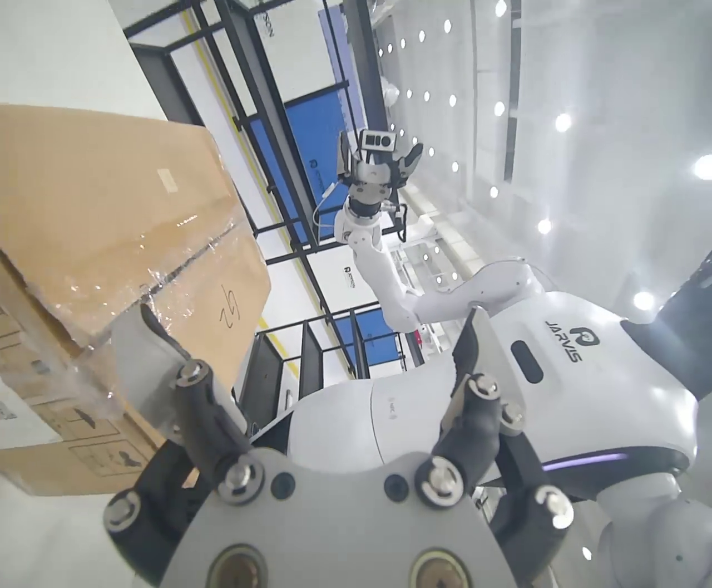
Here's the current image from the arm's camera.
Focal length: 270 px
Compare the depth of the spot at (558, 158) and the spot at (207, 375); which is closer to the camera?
The spot at (207, 375).
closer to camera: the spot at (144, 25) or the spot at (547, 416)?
The spot at (547, 416).
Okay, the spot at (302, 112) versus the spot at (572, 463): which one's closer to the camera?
The spot at (572, 463).
